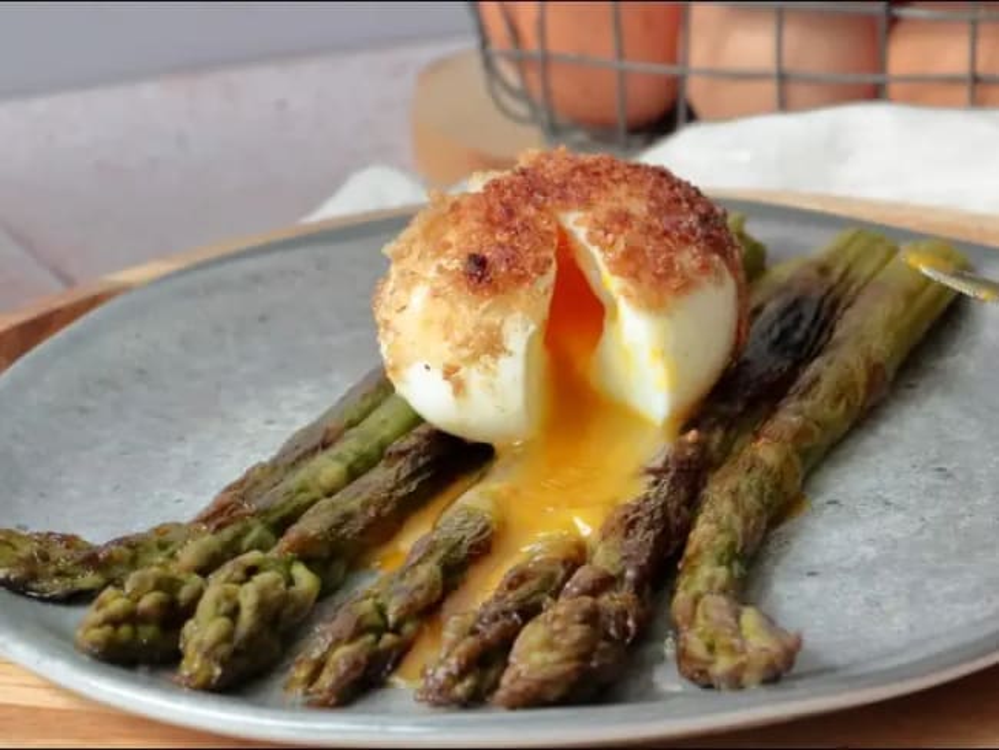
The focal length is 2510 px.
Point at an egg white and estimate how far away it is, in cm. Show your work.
Location: (617, 363)
Edges: (401, 394), (736, 323)
Apparent size = √((736 − 401)² + (394 − 323)²) = 342 px
Physical size ≈ 5.3 cm
Depth = focal length × physical size ÷ apparent size = 2510 × 5.3 ÷ 342 = 38.9 cm
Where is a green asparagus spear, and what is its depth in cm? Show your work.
Location: (673, 486)
Edges: (517, 707), (862, 232)
Apparent size = √((862 − 517)² + (707 − 232)²) = 587 px
Physical size ≈ 8.5 cm
Depth = focal length × physical size ÷ apparent size = 2510 × 8.5 ÷ 587 = 36.3 cm
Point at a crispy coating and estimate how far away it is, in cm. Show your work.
Location: (518, 254)
Edges: (374, 300), (718, 208)
Apparent size = √((718 − 374)² + (300 − 208)²) = 356 px
Physical size ≈ 5.5 cm
Depth = focal length × physical size ÷ apparent size = 2510 × 5.5 ÷ 356 = 38.8 cm
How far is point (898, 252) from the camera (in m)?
0.441
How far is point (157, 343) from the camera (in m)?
0.446
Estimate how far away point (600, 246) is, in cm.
38.9
